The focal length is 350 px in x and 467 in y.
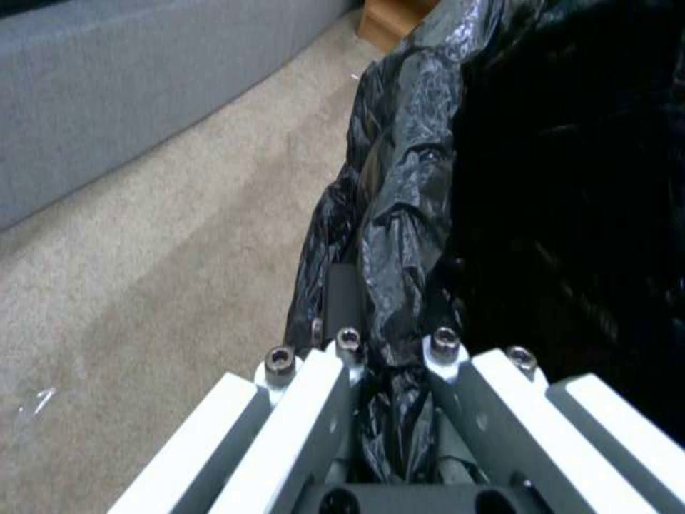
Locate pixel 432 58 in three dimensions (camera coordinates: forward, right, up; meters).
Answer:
(0.139, 0.036, 0.059)

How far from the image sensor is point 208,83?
609 millimetres

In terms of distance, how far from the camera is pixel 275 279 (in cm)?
52.1

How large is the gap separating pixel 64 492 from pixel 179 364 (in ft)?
0.44

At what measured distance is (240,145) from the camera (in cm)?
64.0

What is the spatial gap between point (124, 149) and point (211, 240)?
16.4cm

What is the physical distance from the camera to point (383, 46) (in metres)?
1.03

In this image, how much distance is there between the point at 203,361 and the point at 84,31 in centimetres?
32.0

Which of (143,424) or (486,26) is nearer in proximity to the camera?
(486,26)

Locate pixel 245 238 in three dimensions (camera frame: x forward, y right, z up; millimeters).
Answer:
(540, -150, 21)

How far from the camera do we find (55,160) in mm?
432

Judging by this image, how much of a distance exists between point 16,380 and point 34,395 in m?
0.02

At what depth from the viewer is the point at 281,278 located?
526 millimetres

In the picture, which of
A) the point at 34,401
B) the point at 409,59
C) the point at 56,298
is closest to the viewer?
the point at 409,59

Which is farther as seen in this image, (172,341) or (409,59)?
(172,341)

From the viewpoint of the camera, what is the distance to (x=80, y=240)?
453 millimetres

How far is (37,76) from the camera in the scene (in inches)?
14.79
